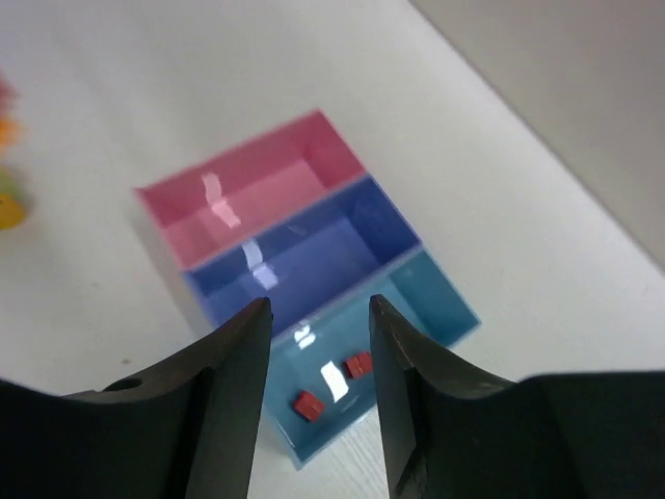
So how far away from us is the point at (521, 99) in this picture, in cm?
47.1 centimeters
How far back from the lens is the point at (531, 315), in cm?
39.5 centimeters
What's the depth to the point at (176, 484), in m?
0.065 meters
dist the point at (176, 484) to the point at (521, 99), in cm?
51.9 centimeters
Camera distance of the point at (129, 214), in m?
0.363 meters
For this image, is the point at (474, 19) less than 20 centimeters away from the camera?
no
